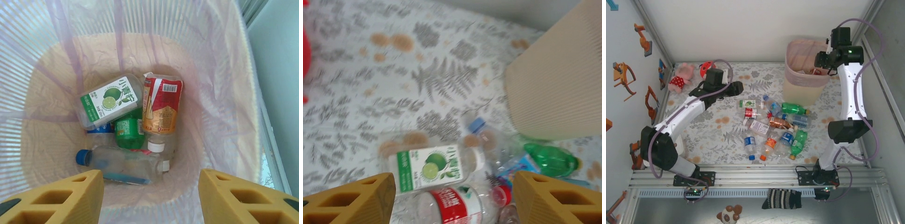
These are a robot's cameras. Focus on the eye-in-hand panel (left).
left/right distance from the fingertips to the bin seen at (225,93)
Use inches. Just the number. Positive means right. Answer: 2.5
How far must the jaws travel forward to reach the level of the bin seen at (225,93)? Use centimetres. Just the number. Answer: 7.8
